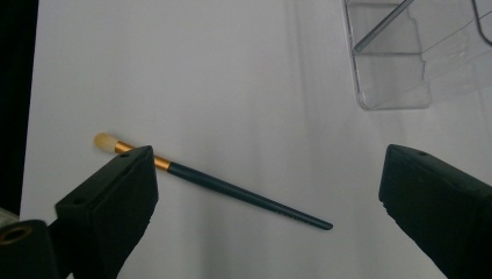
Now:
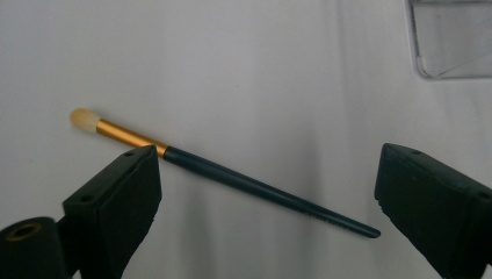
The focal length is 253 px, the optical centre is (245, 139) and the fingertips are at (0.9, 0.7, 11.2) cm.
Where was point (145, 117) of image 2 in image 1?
[154, 139]
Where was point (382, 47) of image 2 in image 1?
[333, 85]
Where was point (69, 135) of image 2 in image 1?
[92, 154]
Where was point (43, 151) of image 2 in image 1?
[71, 167]
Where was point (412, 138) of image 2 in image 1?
[358, 153]
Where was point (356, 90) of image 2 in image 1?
[315, 117]
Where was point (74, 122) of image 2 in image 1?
[97, 144]
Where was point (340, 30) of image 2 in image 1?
[301, 73]
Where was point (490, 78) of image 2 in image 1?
[411, 109]
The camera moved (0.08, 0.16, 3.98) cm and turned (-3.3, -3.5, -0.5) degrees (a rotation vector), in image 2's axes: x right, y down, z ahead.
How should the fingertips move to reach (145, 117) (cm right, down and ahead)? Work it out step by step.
In image 1: (154, 139)
Lens distortion: small
Without the rotation = (154, 139) rotated by (3.3, 3.5, 0.5) degrees = (171, 124)
Shift in x = 171 - 145 = 26 px
Pixels from centre = 171 - 245 = -74 px
Depth = (focal length * move right - pixels from centre * move ahead) / shift = (253 * 0.08 - (-74) * 3.98) / 26 = (20.24 - (-294.52)) / 26 = 314.76 / 26 = 12.1 cm
Right of the camera = (x - centre x) * depth / focal length = (145 - 245) * 12.1 / 253 = -4.8 cm
Down from the camera = (y - centre y) * depth / focal length = (117 - 139) * 12.1 / 253 = -1.1 cm
Offset = (right, down, depth) - fingertips = (-4.8, -1.1, 12.1) - (0.9, 0.7, 11.2) = (-5.7, -1.8, 0.9) cm
If I closed now, would that point be between the fingertips? no
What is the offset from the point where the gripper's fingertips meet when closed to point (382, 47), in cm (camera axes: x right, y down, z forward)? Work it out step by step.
In image 1: (333, 85)
Lens distortion: small
Without the rotation = (333, 85) rotated by (3.3, 3.5, 0.5) degrees = (353, 69)
Shift in x = 353 - 382 = -29 px
Pixels from centre = 353 - 245 = 108 px
Depth = (focal length * move right - pixels from centre * move ahead) / shift = (253 * 0.08 - 108 * 3.98) / (-29) = (20.24 - 429.84) / (-29) = -409.6 / (-29) = 14.1 cm
Right of the camera = (x - centre x) * depth / focal length = (382 - 245) * 14.1 / 253 = 7.6 cm
Down from the camera = (y - centre y) * depth / focal length = (47 - 139) * 14.1 / 253 = -5.1 cm
Offset = (right, down, depth) - fingertips = (7.6, -5.1, 14.1) - (0.9, 0.7, 11.2) = (6.7, -5.8, 2.9) cm
If I closed now, would that point be between the fingertips? no
